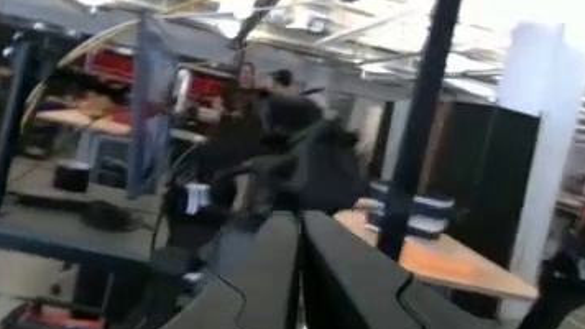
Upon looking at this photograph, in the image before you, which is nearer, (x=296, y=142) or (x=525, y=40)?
(x=296, y=142)

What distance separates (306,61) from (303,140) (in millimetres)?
4788

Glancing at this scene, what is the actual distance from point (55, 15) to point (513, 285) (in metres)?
4.57

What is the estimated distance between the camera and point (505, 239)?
3735 mm

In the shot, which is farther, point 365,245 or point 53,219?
point 53,219

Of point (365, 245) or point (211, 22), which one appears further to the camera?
point (211, 22)

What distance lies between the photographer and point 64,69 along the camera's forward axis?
1209 millimetres

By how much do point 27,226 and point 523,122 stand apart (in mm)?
3377

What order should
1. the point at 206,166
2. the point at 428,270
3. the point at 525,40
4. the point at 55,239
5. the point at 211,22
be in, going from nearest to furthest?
the point at 206,166, the point at 55,239, the point at 428,270, the point at 525,40, the point at 211,22

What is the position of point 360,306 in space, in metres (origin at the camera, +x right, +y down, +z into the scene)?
(0.008, 0.018, 0.069)

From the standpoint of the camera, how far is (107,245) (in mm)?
1155

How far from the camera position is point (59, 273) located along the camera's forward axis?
311.2 cm

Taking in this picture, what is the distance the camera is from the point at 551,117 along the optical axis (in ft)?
12.52

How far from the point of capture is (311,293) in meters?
0.09

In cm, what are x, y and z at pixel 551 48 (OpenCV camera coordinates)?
(178.6, -80.8, 379.2)

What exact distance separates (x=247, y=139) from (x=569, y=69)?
149.83 inches

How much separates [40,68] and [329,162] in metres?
0.95

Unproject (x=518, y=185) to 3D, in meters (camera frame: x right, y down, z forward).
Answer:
(1.522, 0.135, 3.743)

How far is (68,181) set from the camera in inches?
56.95

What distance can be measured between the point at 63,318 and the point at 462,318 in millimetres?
2099

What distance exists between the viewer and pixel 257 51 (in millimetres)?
5124

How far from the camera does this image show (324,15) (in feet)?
16.50

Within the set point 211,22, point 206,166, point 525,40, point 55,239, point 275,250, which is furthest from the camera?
point 211,22
